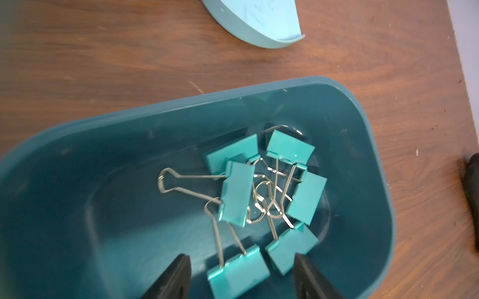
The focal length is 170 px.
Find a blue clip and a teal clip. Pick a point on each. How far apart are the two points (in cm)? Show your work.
Blue clip: pixel (306, 195), depth ≈ 18.0 cm
Teal clip: pixel (240, 172), depth ≈ 15.1 cm
Gap in the image plane ≈ 7.6 cm
Depth gap = 18.0 - 15.1 = 2.9 cm
Total distance = √(gap in the image plane² + depth gap²) = √(7.6² + 2.9²) = 8.1 cm
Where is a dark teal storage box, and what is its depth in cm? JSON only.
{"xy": [93, 233], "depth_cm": 11.9}
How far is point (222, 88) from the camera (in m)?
0.17
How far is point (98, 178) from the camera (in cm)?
12.2
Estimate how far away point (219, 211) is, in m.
0.15
